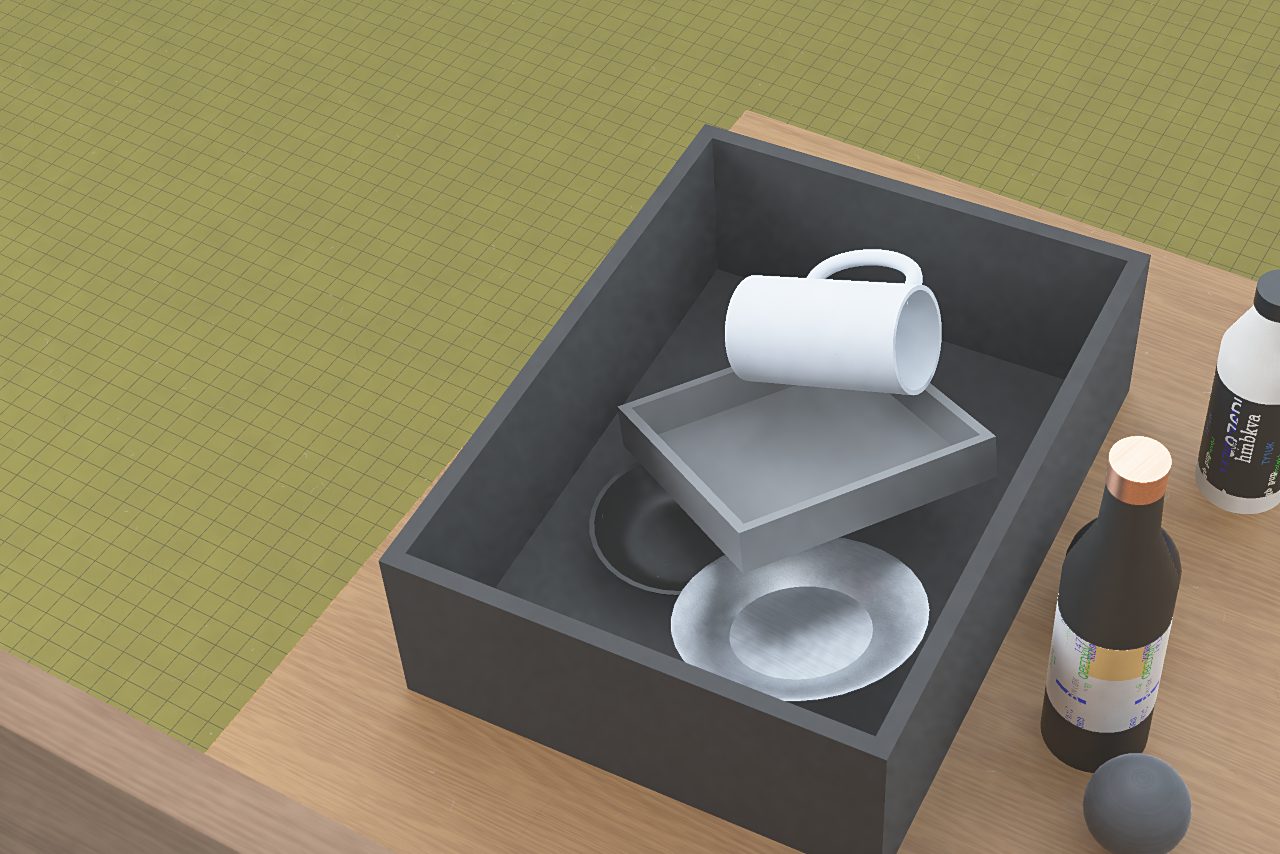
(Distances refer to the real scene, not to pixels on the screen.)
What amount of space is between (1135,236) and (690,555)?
119.1 cm

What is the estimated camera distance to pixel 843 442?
1353 mm

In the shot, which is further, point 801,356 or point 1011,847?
point 801,356

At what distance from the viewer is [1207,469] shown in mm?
1342

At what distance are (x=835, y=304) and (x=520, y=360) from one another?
102.4 centimetres

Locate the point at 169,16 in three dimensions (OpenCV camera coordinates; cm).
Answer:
(-58.3, -50.9, 273.9)

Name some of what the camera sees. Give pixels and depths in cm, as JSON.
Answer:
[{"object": "ball", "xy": [1137, 805], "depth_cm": 115.4}, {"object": "plate", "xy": [803, 620], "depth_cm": 127.3}]

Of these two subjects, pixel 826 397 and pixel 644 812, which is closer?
pixel 644 812

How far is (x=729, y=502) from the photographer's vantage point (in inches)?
51.69

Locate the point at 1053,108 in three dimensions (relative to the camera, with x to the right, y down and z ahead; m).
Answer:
(0.473, -0.365, 2.531)

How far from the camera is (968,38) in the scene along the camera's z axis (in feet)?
8.609

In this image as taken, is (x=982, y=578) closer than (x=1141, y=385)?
Yes

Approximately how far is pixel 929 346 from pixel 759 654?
0.226 metres

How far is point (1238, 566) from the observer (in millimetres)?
1321

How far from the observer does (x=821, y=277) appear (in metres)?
1.379

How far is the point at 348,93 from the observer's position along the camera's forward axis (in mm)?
2619

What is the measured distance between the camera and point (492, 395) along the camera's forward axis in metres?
2.276

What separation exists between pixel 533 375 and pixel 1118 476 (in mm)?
371
